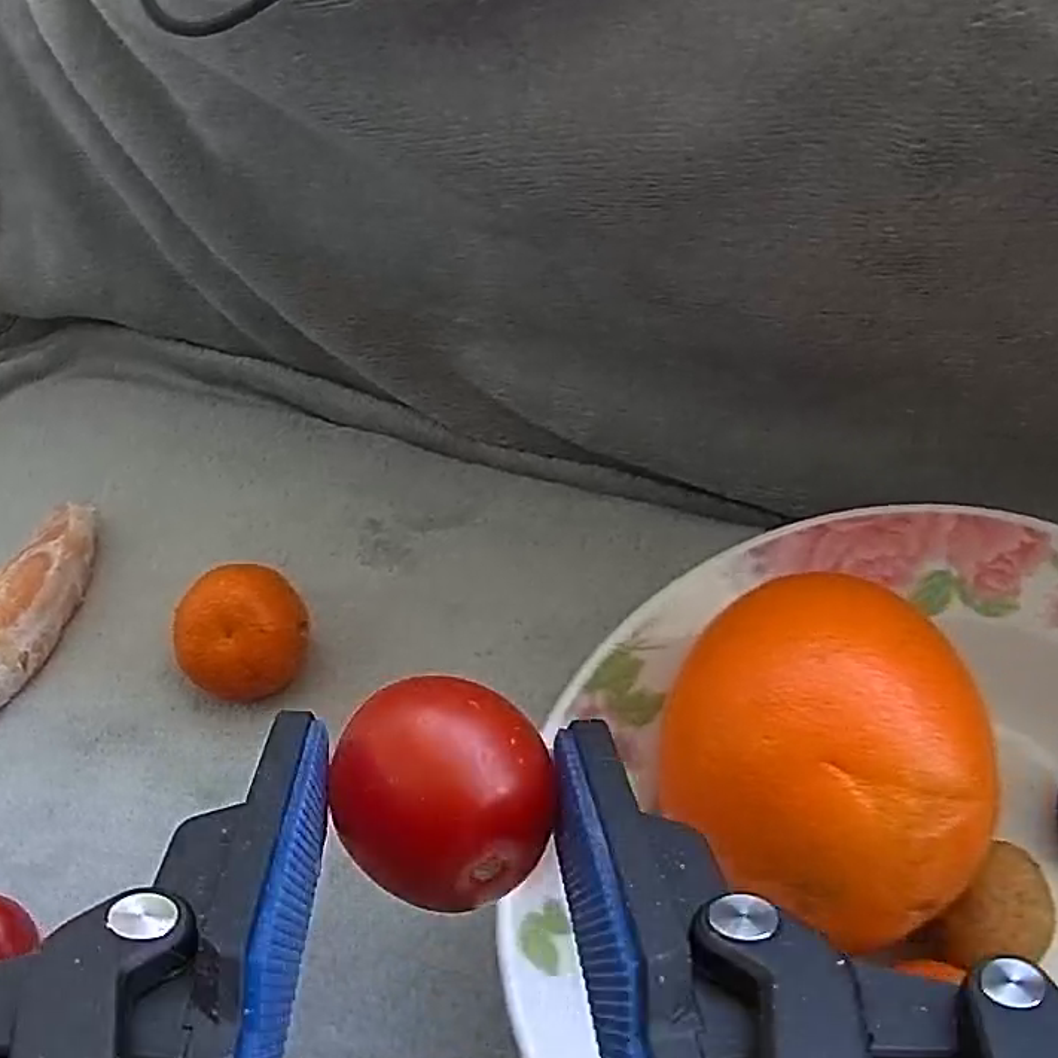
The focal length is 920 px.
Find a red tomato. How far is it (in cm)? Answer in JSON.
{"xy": [444, 783], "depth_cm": 10.9}
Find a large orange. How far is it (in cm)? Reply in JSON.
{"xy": [825, 743], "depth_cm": 13.2}
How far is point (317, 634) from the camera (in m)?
0.26
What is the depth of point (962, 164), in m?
0.15
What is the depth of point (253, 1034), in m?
0.07
